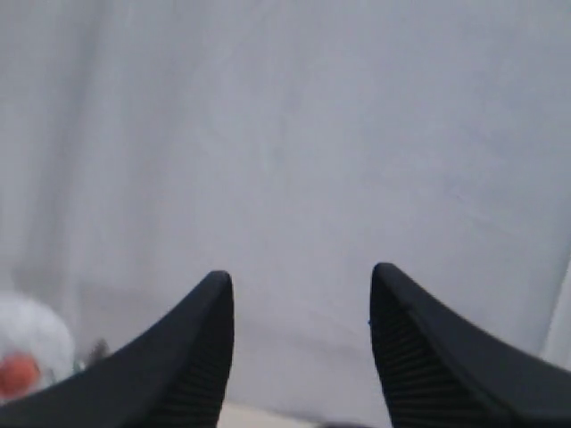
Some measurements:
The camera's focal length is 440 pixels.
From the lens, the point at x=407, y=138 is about 26.1 inches away.
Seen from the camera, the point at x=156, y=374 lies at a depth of 2.6 inches.
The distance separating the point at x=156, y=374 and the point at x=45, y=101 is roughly 27.2 inches.
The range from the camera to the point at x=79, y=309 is 26.8 inches.
